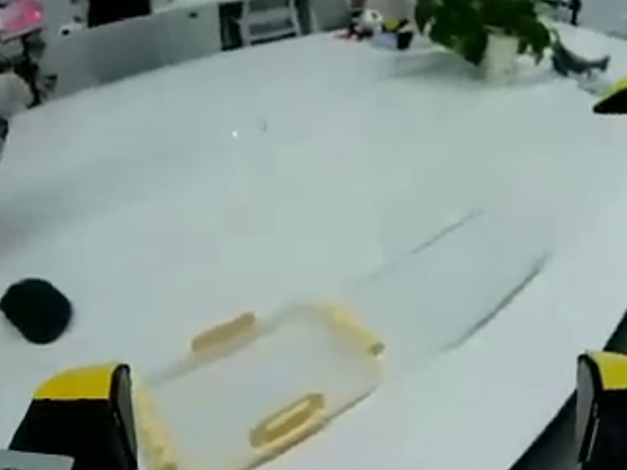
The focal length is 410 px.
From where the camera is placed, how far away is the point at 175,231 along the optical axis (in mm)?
474

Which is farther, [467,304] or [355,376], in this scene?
[467,304]

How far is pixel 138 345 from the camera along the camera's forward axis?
34.3 cm

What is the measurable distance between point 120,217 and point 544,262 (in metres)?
0.51

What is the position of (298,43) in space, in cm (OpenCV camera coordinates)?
(-5.4, -59.2, 118.3)

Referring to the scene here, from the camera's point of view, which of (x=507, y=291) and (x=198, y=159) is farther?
(x=198, y=159)

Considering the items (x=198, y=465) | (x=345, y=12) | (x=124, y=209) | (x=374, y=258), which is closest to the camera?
(x=198, y=465)

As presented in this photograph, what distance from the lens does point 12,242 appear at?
46.3cm

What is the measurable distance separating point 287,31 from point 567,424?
10.464 ft

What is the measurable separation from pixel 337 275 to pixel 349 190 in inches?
5.99

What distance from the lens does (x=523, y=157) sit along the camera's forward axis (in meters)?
0.56

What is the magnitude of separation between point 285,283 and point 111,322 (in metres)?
0.18

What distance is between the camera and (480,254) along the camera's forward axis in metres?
0.41

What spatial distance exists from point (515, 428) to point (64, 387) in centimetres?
29.2

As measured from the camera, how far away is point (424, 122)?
0.67 m

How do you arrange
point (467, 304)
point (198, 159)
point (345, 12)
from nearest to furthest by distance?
1. point (467, 304)
2. point (198, 159)
3. point (345, 12)

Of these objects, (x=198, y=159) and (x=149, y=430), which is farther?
(x=198, y=159)

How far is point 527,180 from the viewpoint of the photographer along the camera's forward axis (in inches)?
20.09

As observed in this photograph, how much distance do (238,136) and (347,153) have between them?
0.19 m

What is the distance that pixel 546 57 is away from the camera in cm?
99.9

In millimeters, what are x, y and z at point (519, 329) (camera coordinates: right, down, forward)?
(181, 91, 330)

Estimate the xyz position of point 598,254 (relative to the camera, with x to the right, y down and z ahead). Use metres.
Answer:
(0.320, 0.033, 0.386)

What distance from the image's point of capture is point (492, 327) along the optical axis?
0.34 meters
